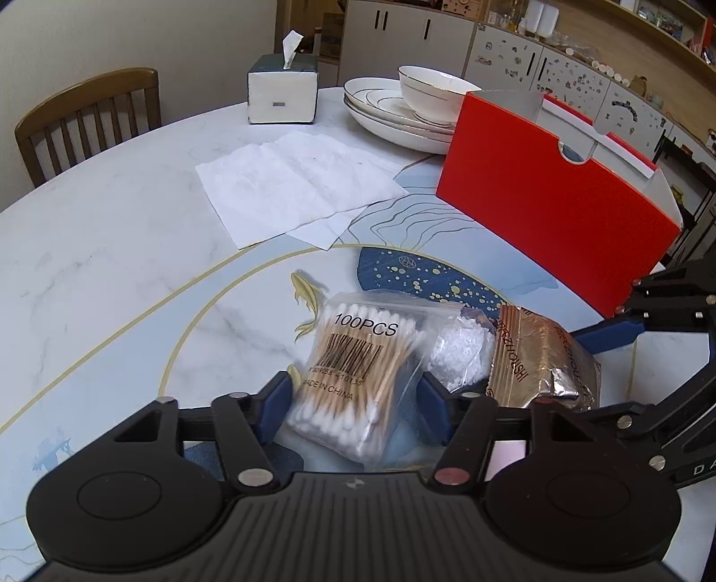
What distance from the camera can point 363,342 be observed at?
15.3 cm

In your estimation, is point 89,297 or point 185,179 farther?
point 185,179

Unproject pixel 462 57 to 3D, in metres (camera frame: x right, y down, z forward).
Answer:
(0.639, -1.417, 1.531)

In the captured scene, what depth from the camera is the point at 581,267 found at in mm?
232

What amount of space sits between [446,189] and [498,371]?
0.652 ft

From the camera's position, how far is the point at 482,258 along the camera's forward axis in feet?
0.840

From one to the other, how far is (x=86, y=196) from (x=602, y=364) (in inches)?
19.45

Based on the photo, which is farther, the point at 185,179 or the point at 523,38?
the point at 523,38

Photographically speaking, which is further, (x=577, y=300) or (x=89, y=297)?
(x=577, y=300)

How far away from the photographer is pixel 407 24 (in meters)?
1.596

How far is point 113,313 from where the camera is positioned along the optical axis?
0.177 m

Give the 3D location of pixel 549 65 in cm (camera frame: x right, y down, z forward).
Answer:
(103.9, -124.0, 123.1)

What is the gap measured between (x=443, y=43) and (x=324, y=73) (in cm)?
108.7

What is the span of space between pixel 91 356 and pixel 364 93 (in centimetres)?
40.9

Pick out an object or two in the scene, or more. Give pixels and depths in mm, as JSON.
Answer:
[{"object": "swab bag", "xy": [358, 381], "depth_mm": 140}, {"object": "table", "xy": [112, 269], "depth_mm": 199}]

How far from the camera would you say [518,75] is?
1391 millimetres

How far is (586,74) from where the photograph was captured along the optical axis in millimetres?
1120

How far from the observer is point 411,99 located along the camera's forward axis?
0.332 metres
